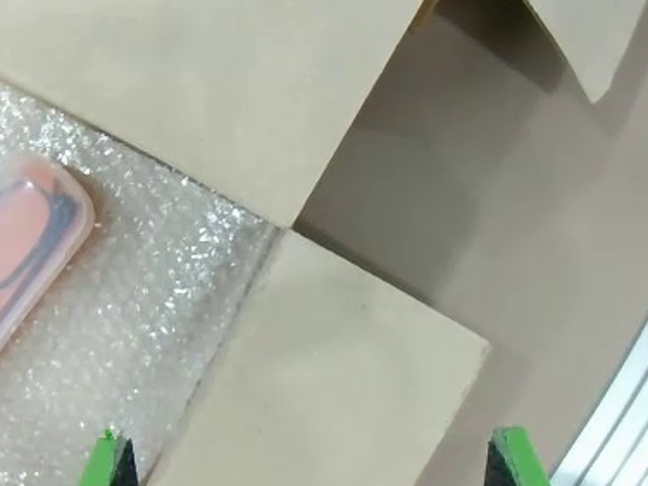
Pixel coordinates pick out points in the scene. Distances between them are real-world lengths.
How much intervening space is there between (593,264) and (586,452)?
0.727 ft

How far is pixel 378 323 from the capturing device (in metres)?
0.252

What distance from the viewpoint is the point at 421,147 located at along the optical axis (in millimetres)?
331

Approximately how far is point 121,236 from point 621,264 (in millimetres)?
284

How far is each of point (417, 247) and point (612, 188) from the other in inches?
4.80

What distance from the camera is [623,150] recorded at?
0.335m

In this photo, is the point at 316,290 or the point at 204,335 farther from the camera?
the point at 204,335

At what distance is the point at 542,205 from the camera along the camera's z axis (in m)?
0.335

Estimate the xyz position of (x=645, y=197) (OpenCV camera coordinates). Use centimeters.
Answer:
(19.0, -2.9, 33.7)

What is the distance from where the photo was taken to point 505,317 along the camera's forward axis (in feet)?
1.100

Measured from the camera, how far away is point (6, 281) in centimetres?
32.4

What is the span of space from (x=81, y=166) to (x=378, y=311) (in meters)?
0.186

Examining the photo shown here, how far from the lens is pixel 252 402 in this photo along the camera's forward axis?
247mm

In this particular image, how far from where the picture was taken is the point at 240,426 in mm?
247

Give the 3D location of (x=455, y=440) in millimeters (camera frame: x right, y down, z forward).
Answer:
(75, 110, 335)

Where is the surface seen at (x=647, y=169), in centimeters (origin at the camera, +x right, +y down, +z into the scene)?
(19.2, -4.5, 33.6)

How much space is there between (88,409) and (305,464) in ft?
0.478

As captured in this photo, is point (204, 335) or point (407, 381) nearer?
point (407, 381)

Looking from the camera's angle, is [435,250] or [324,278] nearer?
[324,278]

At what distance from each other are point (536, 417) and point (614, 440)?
196 mm

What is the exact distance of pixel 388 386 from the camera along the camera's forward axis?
0.256 metres
